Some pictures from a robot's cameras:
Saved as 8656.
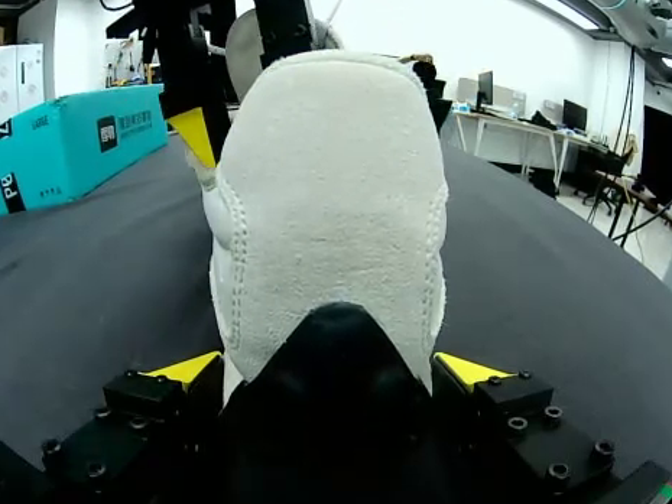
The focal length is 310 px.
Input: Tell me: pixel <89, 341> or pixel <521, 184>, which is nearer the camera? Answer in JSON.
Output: {"answer": "pixel <89, 341>"}
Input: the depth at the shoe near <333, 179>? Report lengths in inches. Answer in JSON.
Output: {"answer_in": 2.8}
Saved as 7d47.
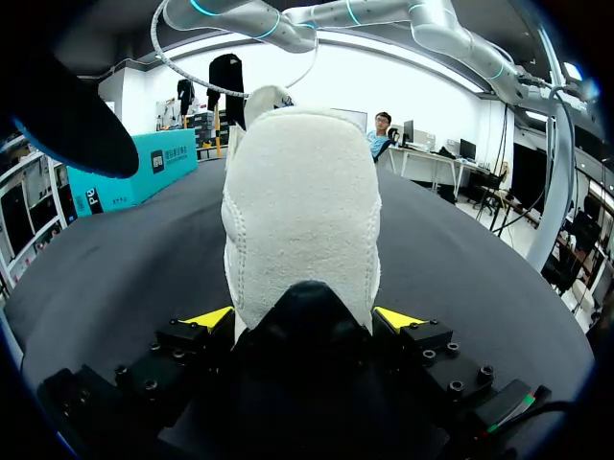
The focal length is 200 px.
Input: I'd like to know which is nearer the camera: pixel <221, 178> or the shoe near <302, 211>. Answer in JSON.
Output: {"answer": "shoe near <302, 211>"}
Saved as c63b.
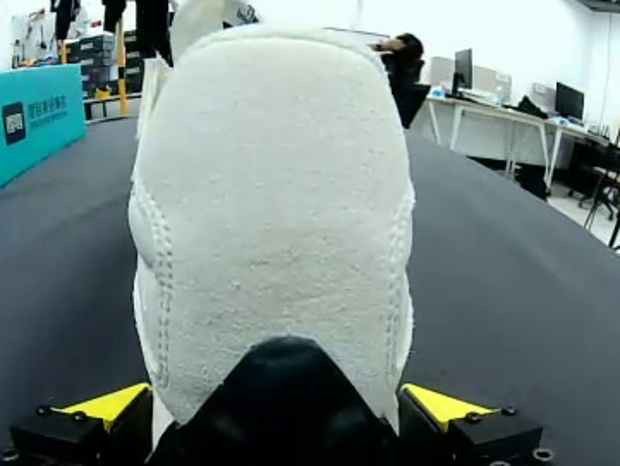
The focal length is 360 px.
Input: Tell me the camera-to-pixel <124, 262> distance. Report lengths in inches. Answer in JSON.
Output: {"answer_in": 8.1}
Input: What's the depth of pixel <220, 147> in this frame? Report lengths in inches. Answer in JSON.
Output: {"answer_in": 2.7}
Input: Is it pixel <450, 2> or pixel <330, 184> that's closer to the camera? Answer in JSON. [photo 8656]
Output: {"answer": "pixel <330, 184>"}
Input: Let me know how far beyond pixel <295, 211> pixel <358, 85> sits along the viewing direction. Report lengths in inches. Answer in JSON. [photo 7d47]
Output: {"answer_in": 96.6}
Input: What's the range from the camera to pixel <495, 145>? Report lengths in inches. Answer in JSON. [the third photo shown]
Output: {"answer_in": 142.1}
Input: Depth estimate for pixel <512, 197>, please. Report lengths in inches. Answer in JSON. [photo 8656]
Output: {"answer_in": 13.5}
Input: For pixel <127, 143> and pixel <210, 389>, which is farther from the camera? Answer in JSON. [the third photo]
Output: {"answer": "pixel <127, 143>"}
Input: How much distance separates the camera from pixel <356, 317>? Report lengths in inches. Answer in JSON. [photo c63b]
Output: {"answer_in": 2.9}
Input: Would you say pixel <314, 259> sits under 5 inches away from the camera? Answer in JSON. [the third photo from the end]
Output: {"answer": true}
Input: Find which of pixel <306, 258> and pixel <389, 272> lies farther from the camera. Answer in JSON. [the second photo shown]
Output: {"answer": "pixel <389, 272>"}
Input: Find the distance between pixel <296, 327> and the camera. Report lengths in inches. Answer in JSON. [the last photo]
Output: {"answer_in": 2.8}
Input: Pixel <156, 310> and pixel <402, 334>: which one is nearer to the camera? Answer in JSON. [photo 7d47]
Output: {"answer": "pixel <402, 334>"}
